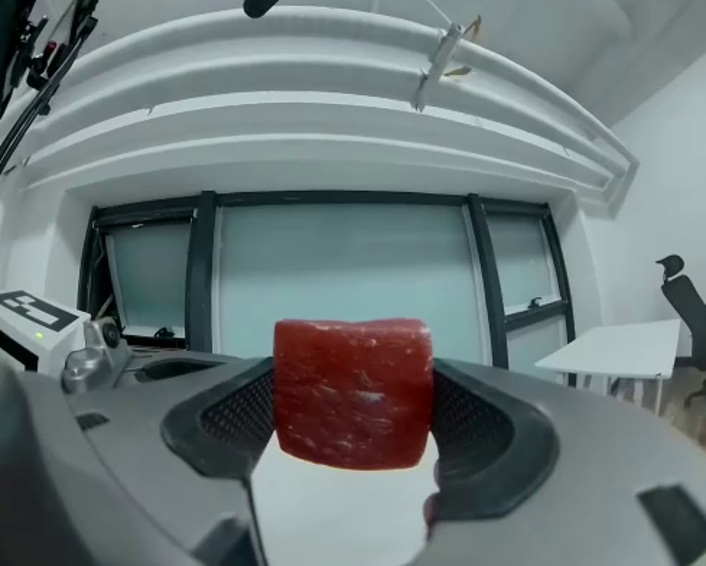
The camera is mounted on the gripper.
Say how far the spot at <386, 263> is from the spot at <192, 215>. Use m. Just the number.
1.114
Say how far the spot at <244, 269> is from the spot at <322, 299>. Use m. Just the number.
0.449
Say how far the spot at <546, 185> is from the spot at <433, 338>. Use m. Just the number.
1.345
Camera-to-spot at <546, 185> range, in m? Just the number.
1.158
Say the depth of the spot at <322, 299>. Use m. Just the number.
1.161
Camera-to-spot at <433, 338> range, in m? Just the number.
1.262
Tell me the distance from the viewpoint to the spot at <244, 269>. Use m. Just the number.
1.094
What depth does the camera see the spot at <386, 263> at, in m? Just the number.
1.246
